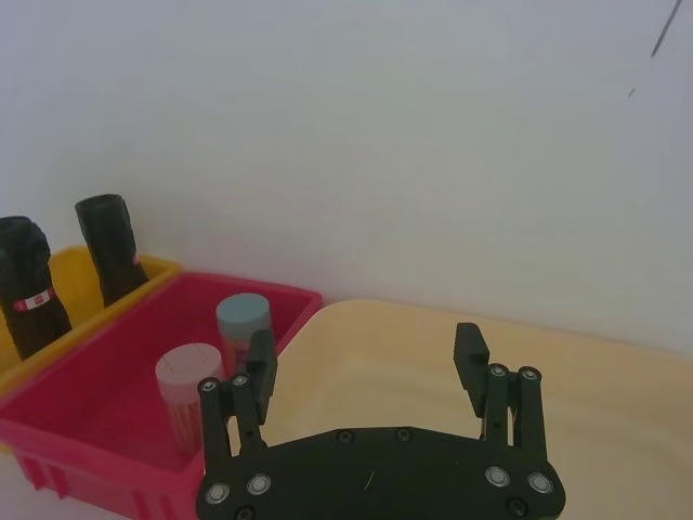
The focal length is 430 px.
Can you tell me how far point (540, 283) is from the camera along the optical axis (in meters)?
0.38

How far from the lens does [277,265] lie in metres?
0.47

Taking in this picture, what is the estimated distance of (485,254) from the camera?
385 mm

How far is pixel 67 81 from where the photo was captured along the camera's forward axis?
18.35 inches

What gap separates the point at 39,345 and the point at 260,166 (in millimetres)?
265

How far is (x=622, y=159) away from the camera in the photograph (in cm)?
31.3

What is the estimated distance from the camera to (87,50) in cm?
44.2

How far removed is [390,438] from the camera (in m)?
0.11

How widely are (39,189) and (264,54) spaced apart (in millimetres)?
389

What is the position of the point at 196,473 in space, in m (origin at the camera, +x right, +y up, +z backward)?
(-0.092, -0.130, -0.256)

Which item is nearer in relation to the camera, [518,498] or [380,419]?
[518,498]

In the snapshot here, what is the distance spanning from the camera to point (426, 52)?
1.091 ft

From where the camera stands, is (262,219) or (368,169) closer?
(368,169)

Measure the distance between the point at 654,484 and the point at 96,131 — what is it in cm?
63.6

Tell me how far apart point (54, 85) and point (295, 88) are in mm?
300

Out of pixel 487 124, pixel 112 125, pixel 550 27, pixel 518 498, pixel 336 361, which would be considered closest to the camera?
pixel 518 498

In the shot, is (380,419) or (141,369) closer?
(380,419)

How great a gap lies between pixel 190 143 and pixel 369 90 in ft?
0.67

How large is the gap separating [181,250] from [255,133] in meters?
0.18

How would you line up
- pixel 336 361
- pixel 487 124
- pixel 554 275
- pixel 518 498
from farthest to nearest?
pixel 336 361
pixel 554 275
pixel 487 124
pixel 518 498

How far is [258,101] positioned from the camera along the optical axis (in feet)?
1.31

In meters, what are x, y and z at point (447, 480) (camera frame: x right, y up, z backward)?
(0.024, -0.054, -0.102)

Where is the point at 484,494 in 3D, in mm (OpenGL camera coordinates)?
(32, -55, -99)
